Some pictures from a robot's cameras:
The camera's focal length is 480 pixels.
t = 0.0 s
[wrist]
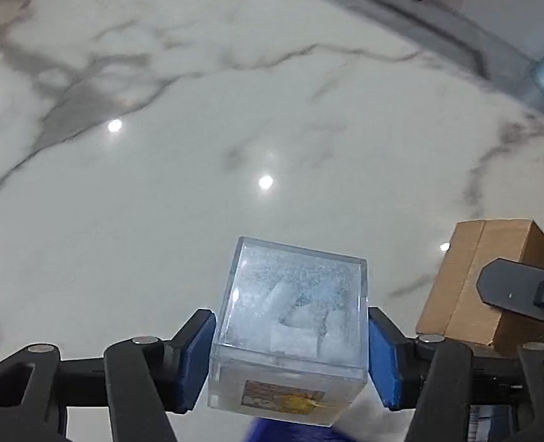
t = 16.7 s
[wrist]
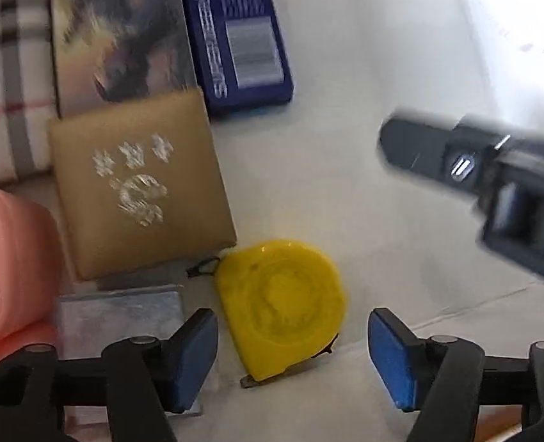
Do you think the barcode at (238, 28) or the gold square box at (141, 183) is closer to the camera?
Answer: the gold square box
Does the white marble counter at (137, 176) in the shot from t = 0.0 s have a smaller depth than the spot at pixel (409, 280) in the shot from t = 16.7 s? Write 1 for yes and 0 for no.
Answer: 0
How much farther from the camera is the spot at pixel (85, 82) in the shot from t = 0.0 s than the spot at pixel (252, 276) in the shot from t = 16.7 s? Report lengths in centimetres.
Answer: 16.0 cm
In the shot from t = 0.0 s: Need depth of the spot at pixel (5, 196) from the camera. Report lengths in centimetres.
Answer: 27.5 cm
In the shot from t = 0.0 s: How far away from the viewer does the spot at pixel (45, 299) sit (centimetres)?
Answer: 25.6 cm
